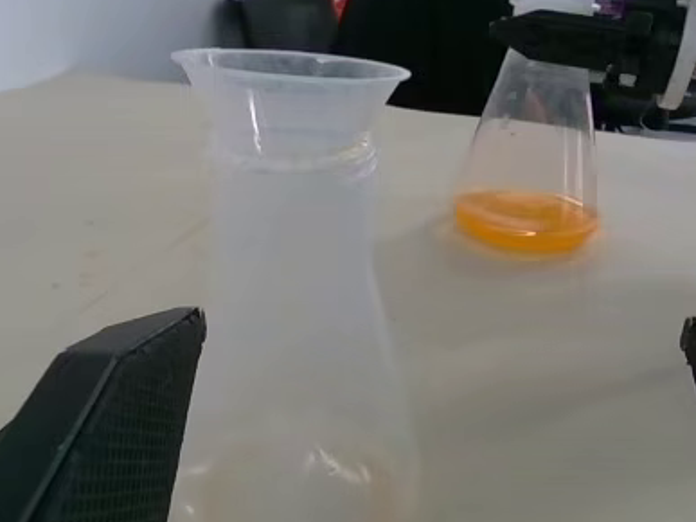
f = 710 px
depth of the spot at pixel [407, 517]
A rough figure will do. Around 24 cm.
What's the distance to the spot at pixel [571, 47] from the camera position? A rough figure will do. Around 37 cm.
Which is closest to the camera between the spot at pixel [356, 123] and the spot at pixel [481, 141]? The spot at pixel [356, 123].
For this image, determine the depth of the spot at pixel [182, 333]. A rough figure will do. Around 9 cm.
